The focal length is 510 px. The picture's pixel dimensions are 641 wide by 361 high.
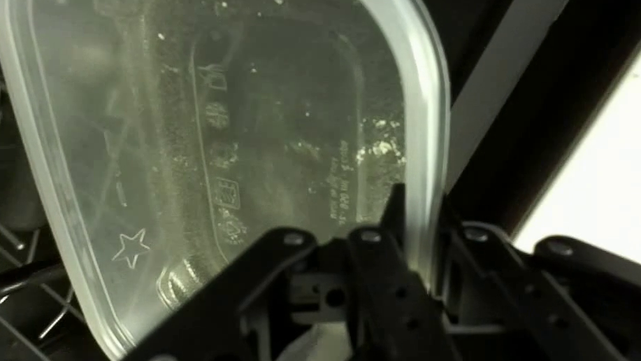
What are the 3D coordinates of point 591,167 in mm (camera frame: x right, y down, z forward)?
(93, -4, 176)

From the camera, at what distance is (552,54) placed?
21.9 cm

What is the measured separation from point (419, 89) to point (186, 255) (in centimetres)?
16.9

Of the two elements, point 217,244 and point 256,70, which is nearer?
point 256,70

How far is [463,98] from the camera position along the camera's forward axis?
0.763 feet

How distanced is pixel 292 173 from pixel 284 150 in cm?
1.1

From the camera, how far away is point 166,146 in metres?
0.237

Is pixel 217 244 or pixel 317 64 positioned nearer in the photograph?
pixel 317 64

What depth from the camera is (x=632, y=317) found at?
10.6 centimetres

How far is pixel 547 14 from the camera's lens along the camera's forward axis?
21.4 cm

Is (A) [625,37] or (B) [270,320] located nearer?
(B) [270,320]

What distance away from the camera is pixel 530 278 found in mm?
103

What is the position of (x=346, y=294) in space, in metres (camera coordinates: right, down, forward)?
(0.006, 0.027, 0.122)

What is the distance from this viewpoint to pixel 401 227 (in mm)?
138

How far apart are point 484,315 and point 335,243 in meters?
0.037

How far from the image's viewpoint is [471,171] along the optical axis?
24.3 centimetres

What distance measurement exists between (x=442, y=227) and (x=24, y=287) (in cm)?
33.7
